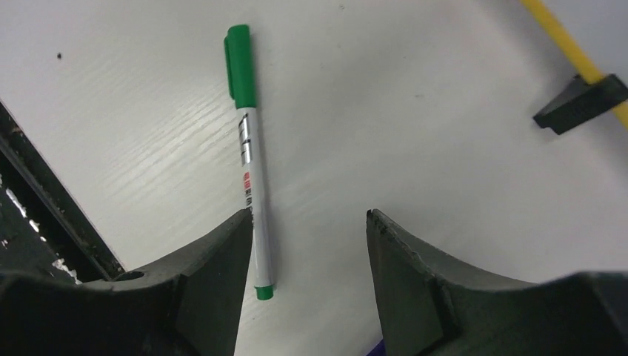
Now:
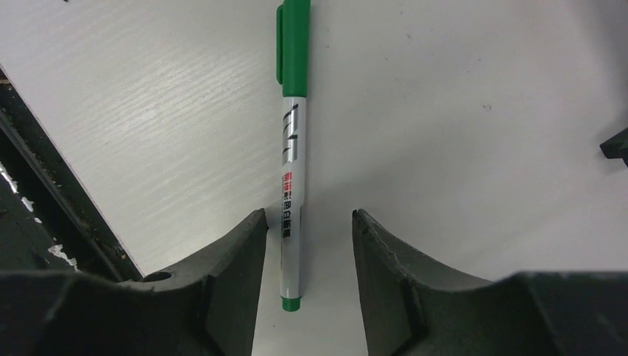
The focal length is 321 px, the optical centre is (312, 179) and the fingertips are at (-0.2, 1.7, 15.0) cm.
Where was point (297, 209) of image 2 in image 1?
[257, 204]
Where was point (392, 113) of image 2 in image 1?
[334, 111]
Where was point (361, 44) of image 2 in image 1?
[298, 58]
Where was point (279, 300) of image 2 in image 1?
[254, 291]
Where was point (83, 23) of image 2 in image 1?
[73, 73]
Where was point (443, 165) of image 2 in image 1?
[388, 151]
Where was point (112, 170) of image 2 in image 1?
[104, 192]
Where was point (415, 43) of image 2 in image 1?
[345, 51]
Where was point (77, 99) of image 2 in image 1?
[73, 135]
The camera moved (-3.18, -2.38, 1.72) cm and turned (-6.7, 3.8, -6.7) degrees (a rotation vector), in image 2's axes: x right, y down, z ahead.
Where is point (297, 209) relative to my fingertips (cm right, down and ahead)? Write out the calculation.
Match in image 1: (257, 204)
Lens distortion: small
Without the rotation = (257, 204) rotated by (6.7, -3.8, 6.7) degrees = (235, 159)
Disparity in x = 235 − 297 = -62 px
Pixels from centre = 235 − 312 = -77 px
Depth = (focal length × move right − pixels from centre × move ahead) / disparity = (321 × (-3.18) − (-77) × 1.72) / (-62) = (-1020.78 − (-132.44)) / (-62) = -888.34 / (-62) = 14.3 cm
Right of the camera = (x − centre x) × depth / focal length = (297 − 312) × 14.3 / 321 = -0.7 cm
Down from the camera = (y − centre y) × depth / focal length = (209 − 179) × 14.3 / 321 = 1.3 cm
From the fingertips = (right, down, depth) − fingertips = (-0.7, 1.3, 14.3) − (-0.2, 1.7, 15.0) = (-0.5, -0.4, -0.7) cm
Between the fingers? yes
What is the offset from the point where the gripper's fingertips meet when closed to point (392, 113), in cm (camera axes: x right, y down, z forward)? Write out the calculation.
Match in image 1: (334, 111)
Lens distortion: small
Without the rotation = (334, 111) rotated by (6.7, -3.8, 6.7) degrees = (323, 73)
Disparity in x = 323 − 392 = -69 px
Pixels from centre = 323 − 312 = 11 px
Depth = (focal length × move right − pixels from centre × move ahead) / disparity = (321 × (-3.18) − 11 × 1.72) / (-69) = (-1020.78 − 18.92) / (-69) = -1039.7 / (-69) = 15.1 cm
Right of the camera = (x − centre x) × depth / focal length = (392 − 312) × 15.1 / 321 = 3.8 cm
Down from the camera = (y − centre y) × depth / focal length = (113 − 179) × 15.1 / 321 = -3.1 cm
From the fingertips = (right, down, depth) − fingertips = (3.8, -3.1, 15.1) − (-0.2, 1.7, 15.0) = (4.0, -4.8, 0.1) cm
Between the fingers? no
